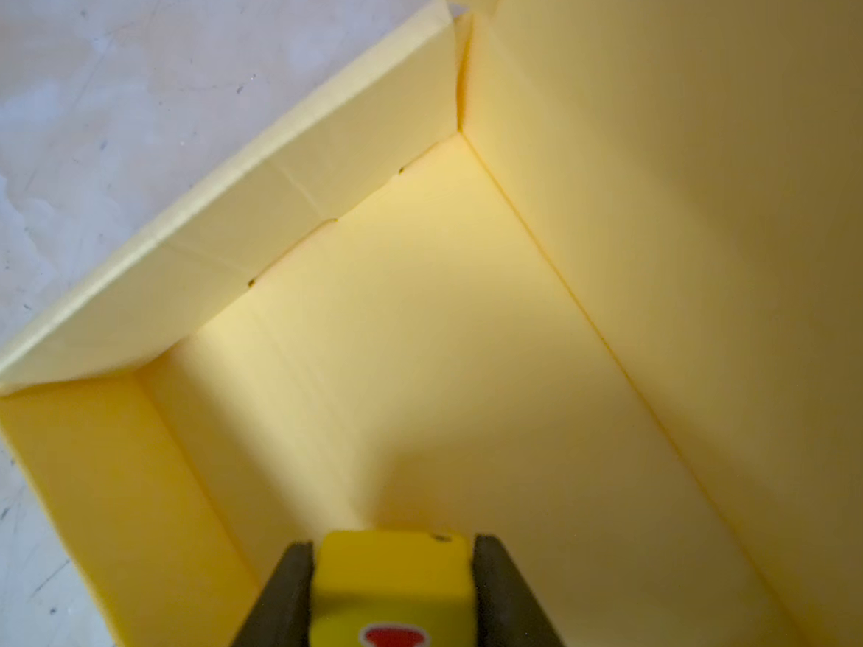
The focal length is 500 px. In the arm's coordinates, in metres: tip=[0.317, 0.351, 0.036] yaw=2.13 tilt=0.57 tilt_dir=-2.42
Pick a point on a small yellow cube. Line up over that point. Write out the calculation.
Small yellow cube: at (389, 633)
Spot straight below the gripper: (381, 574)
Gap right in the picture ≈ 0.002 m
Gap up in the picture ≈ -0.002 m
Picture right, in the arm's axes = (cos(yaw), sin(yaw)) = (cos(2.13), sin(2.13)) = (-0.531, 0.848)
Picture up, in the arm's axes = (-sin(yaw), cos(yaw)) = (-0.848, -0.531)
Move = gap right × picture right + gap up × picture up = 0.002 × (-0.531, 0.848) + (-0.002) × (-0.848, -0.531) = (0.001, 0.003) m
New position = tip + move = (0.317, 0.351) + (0.001, 0.003) = (0.318, 0.354) m
Distance to move = √(0.001² + 0.003²) = 0.003 m
Lined up before the move (within 0.02 m)? 0.003 < 0.02, so yes
